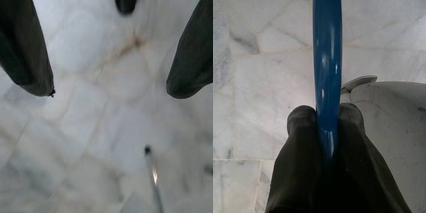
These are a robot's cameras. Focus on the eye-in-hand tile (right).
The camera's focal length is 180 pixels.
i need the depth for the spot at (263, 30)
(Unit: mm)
572 mm
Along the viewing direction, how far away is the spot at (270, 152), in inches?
25.8 in
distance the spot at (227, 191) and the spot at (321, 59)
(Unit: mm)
810 mm
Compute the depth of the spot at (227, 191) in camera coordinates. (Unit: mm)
690 mm
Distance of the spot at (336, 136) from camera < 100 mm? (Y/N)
Y
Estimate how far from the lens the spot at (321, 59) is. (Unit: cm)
6.9 cm
